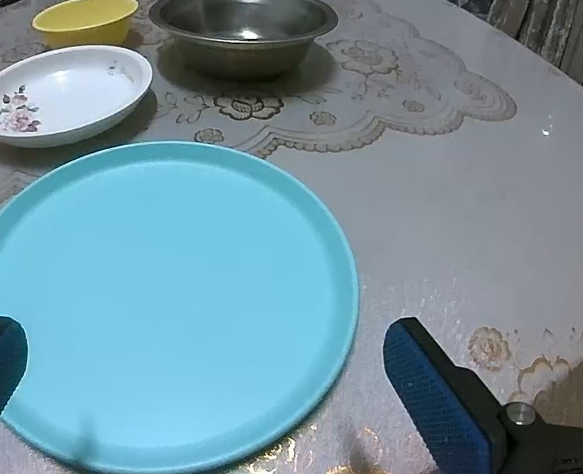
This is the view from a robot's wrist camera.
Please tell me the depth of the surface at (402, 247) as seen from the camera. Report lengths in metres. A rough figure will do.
0.25 m.

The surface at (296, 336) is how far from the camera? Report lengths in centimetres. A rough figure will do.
20 cm.

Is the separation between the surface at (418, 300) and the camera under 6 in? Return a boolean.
False

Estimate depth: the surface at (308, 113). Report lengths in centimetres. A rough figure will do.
34 cm.

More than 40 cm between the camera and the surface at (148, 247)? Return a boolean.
False

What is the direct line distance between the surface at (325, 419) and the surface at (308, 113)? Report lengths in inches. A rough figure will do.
9 in.

